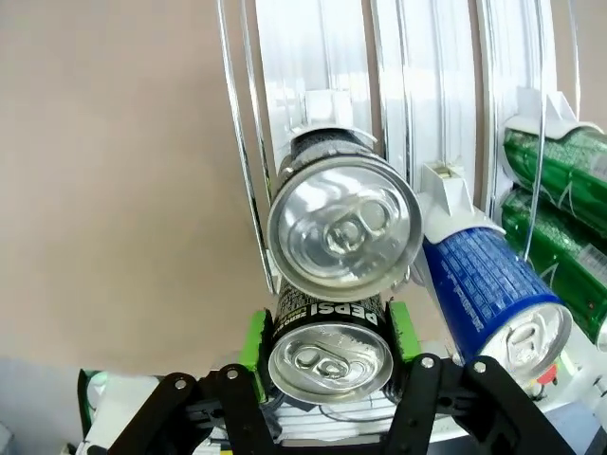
Operator: Going by depth from the camera, is pixel 42,197 the nearer one relative to pixel 575,375? Return JSON.
Robot: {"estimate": true}
Operator: Going by depth from the camera, is pixel 145,192 the nearer one relative to pixel 474,338? Return JSON.
Robot: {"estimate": false}
Operator: Going by depth from the camera, is pixel 96,221 the nearer one relative to pixel 546,102? Return JSON.
Robot: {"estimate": false}
Operator: What's the z-distance of pixel 334,305 from the camera? Report lengths in millimeters. Return JSON.
Robot: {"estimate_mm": 122}
Operator: what's the real distance pixel 96,221 to pixel 474,338
Report lengths in millimeters. Return JSON.
Robot: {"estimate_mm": 277}
Operator: how far apart pixel 334,305 and pixel 42,197
Report lengths in millimeters. Return JSON.
Robot: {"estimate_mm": 273}
